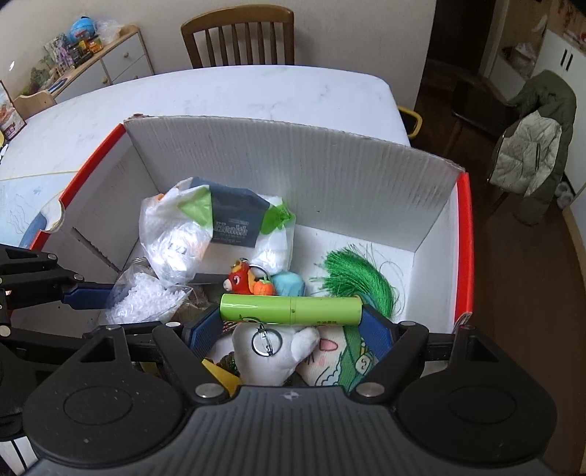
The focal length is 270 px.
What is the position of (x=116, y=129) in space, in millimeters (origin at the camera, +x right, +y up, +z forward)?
(-155, 103, 192)

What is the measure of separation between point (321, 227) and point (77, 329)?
252 mm

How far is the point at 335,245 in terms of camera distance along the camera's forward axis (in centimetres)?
24.3

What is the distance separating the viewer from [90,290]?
0.461ft

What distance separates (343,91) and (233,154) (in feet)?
0.902

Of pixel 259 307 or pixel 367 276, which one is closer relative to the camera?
pixel 259 307

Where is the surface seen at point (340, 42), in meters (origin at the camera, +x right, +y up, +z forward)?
(0.208, 0.836, 0.896)

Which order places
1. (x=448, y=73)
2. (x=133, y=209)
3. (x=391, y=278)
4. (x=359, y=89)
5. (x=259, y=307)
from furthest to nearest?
(x=448, y=73) → (x=359, y=89) → (x=133, y=209) → (x=391, y=278) → (x=259, y=307)

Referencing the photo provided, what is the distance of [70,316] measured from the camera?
180mm

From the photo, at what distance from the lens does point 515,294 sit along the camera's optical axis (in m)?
0.915

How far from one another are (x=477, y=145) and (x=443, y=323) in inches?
71.74

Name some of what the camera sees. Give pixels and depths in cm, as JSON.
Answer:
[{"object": "white plush", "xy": [275, 351], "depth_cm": 14.9}, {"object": "green tube", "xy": [290, 311], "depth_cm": 13.4}, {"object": "cardboard box", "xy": [293, 161], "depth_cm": 19.2}]

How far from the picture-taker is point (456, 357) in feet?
0.217

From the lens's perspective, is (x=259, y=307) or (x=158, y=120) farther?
(x=158, y=120)

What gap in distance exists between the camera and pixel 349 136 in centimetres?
15.9

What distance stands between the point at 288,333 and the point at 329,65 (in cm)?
119.8

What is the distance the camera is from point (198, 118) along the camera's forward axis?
180 millimetres

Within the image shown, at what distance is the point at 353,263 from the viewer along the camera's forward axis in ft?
0.723
